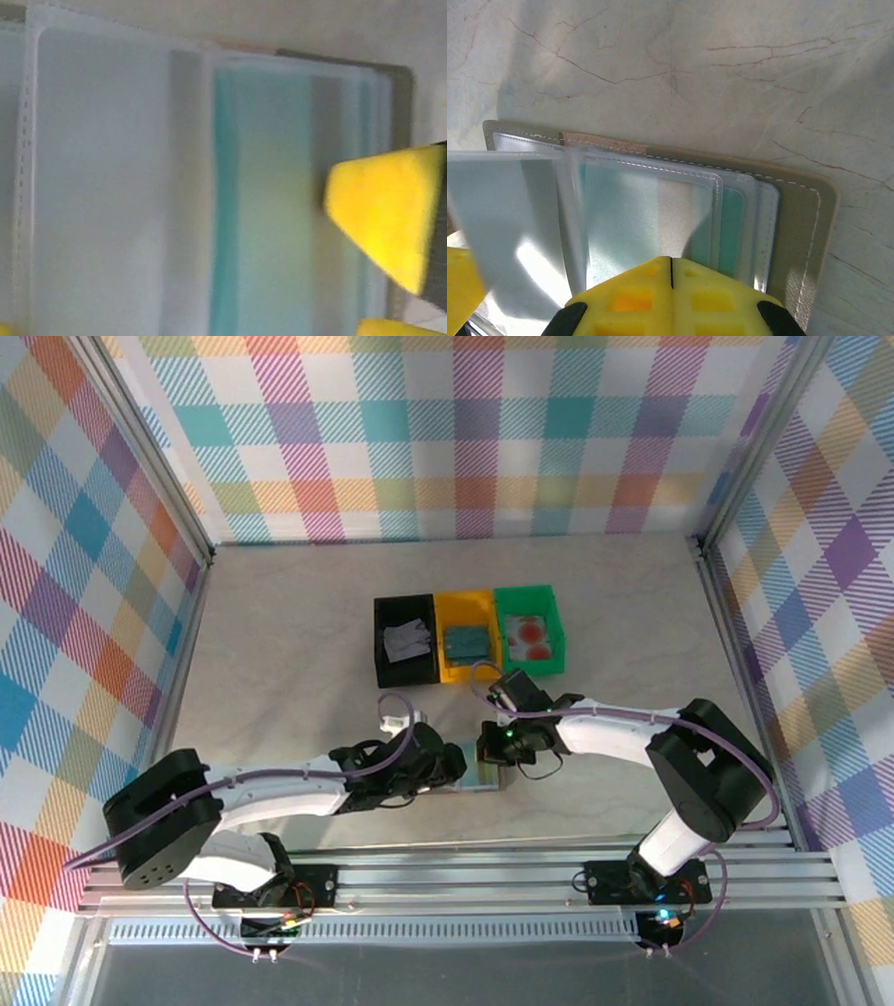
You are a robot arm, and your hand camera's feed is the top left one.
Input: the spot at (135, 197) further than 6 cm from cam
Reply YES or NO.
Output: YES
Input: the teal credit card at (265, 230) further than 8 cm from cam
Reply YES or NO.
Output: YES
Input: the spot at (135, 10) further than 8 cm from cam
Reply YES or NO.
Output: YES
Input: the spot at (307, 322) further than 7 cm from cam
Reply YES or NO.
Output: YES
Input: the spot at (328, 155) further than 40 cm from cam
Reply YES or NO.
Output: NO
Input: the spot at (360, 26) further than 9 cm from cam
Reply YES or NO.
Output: YES
